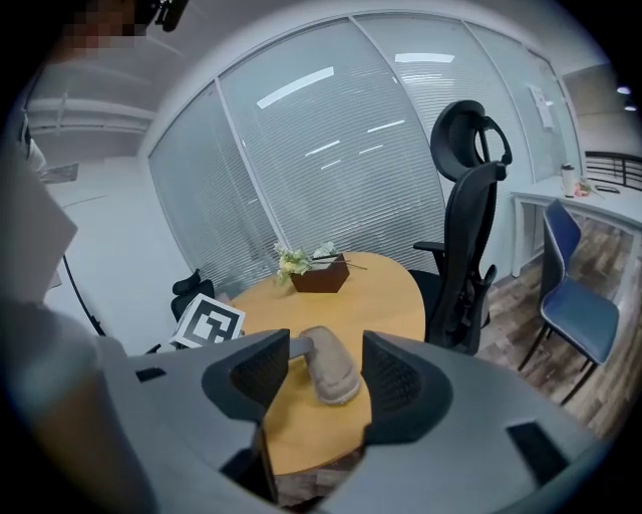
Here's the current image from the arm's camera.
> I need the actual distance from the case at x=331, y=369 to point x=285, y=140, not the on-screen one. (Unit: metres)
1.08 metres.
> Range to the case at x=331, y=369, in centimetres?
20 centimetres.
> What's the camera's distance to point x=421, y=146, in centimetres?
68 centimetres.
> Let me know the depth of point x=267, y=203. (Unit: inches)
36 inches.
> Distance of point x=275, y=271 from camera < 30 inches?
No.
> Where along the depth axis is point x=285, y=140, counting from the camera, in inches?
30 inches.
